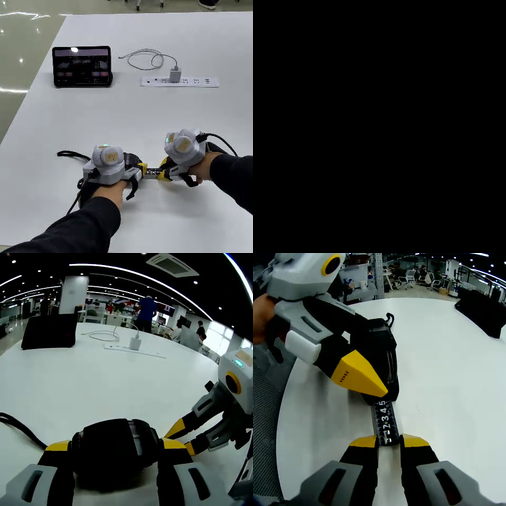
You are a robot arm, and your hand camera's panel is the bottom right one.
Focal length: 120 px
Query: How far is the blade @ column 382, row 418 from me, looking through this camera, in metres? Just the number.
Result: 0.123
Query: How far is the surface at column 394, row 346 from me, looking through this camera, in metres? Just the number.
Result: 0.106
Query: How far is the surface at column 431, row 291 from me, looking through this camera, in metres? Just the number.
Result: 3.174
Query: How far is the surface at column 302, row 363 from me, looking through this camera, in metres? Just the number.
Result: 0.223
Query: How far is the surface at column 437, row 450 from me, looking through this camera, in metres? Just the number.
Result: 0.105
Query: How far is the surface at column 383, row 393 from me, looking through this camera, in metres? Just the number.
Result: 0.105
